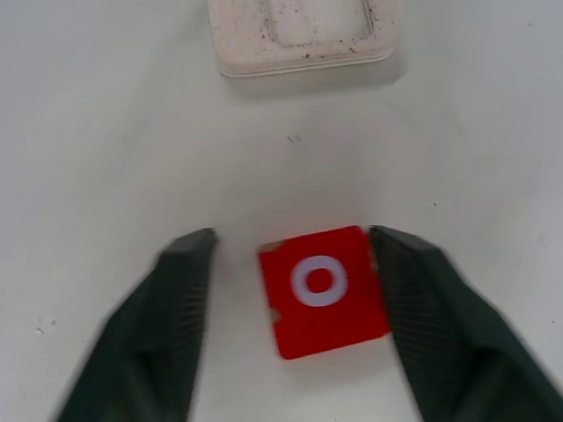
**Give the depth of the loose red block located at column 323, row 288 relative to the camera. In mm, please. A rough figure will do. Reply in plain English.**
The loose red block located at column 323, row 288 appears at a camera distance of 102 mm.

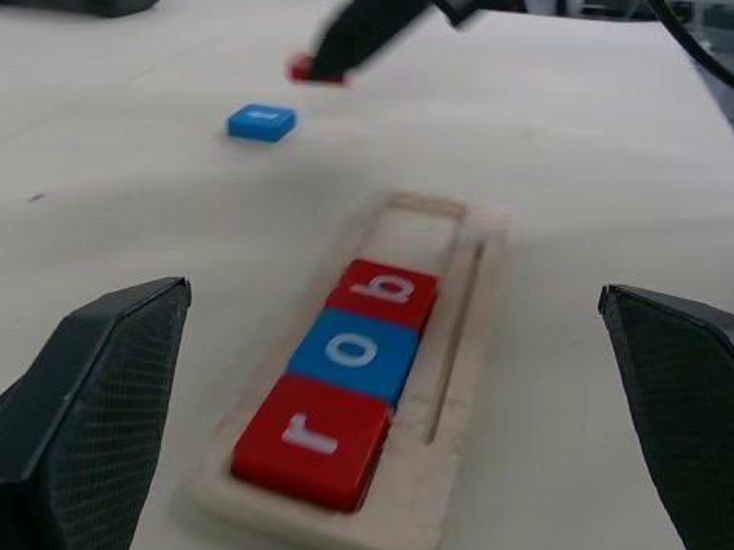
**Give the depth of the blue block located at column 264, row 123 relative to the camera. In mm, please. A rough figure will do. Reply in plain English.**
The blue block located at column 264, row 123 appears at a camera distance of 356 mm.

